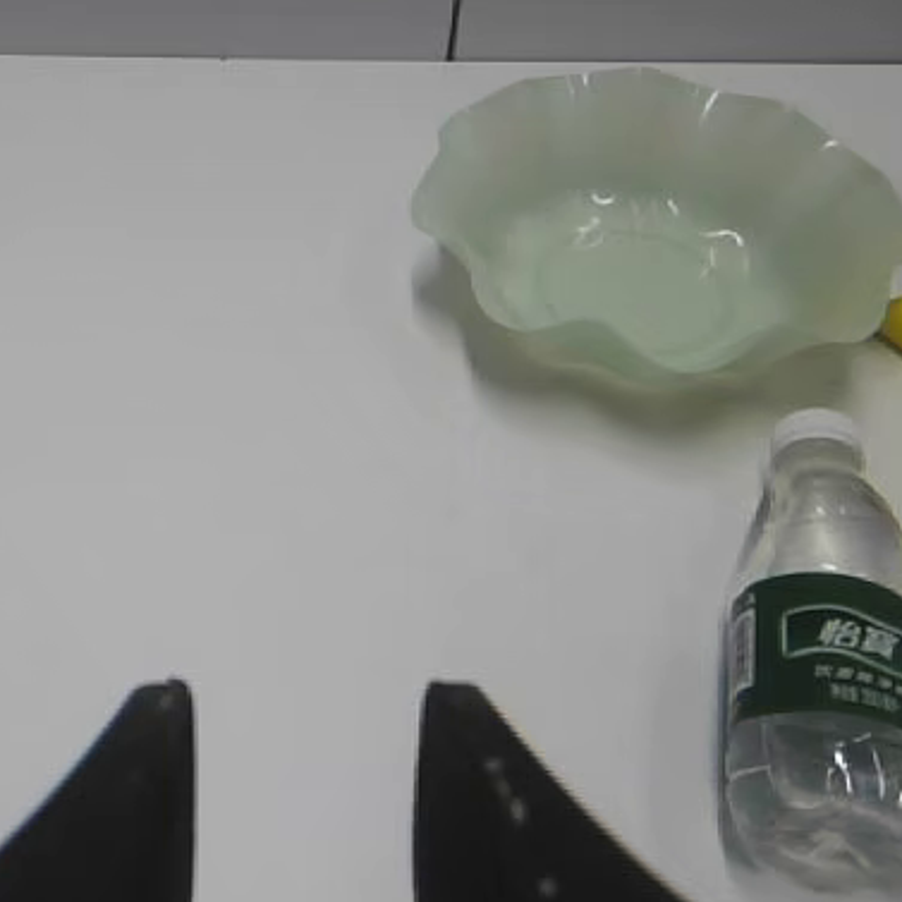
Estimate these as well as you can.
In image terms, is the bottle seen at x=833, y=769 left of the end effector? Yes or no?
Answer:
no
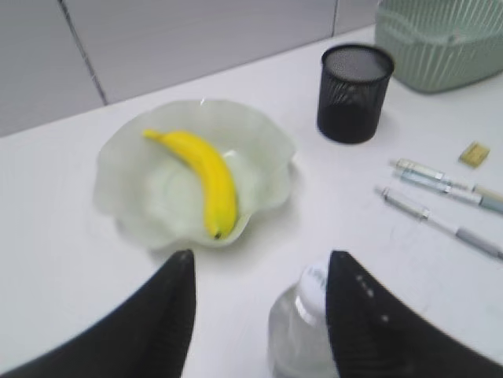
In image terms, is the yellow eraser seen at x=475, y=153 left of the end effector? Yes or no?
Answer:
no
